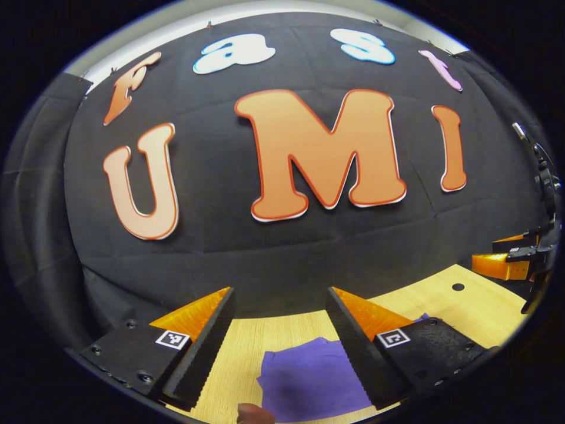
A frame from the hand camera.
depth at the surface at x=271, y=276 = 46.5 cm
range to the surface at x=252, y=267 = 45.4 cm
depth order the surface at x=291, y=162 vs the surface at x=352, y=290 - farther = the surface at x=352, y=290
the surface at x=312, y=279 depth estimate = 47.2 cm
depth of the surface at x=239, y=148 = 38.4 cm
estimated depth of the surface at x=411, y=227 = 43.2 cm
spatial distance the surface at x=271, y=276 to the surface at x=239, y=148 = 36.4 cm
